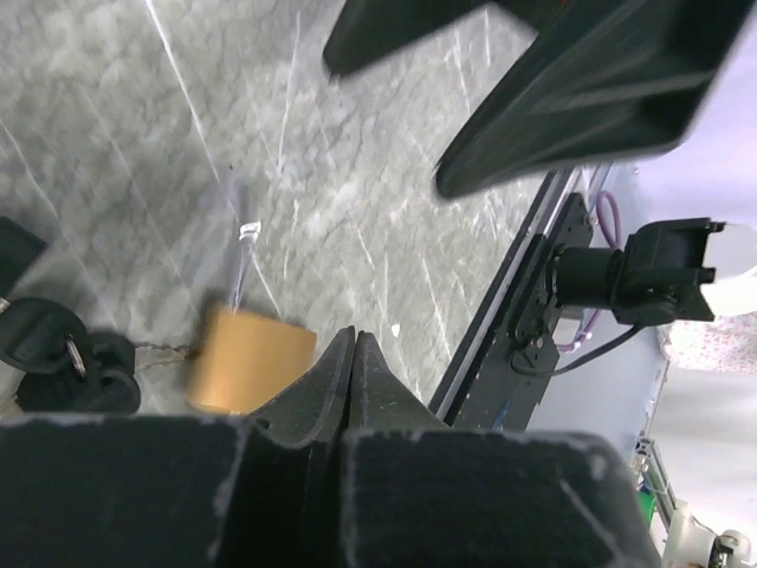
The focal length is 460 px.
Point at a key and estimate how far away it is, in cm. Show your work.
Location: (40, 330)
Opposite edges: (43, 298), (43, 373)
Size in the image = 373 - 298 = 75 px
Actual size ~ 2.8 cm
Distance from the camera = focal length * actual size / size in the image = 460 * 2.8 / 75 = 17.2 cm
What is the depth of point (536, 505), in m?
0.03
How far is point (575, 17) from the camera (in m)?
0.11
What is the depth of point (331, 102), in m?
0.28
